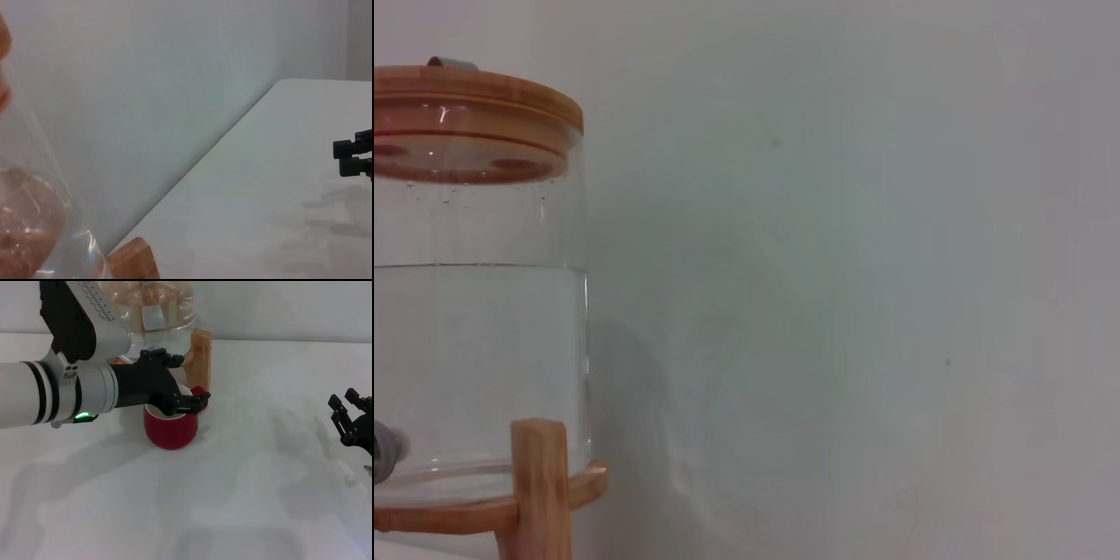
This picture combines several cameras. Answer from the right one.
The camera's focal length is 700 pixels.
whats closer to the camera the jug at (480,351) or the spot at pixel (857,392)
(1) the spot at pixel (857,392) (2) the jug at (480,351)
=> (2) the jug at (480,351)
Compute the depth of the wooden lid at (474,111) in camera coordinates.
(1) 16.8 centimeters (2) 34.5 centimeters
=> (2) 34.5 centimeters
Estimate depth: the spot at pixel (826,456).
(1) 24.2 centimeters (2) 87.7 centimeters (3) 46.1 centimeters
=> (3) 46.1 centimeters
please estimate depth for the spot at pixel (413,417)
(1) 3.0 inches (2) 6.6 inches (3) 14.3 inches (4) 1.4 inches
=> (3) 14.3 inches
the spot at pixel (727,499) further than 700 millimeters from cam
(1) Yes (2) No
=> (2) No
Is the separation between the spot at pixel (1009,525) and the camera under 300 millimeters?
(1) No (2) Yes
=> (1) No
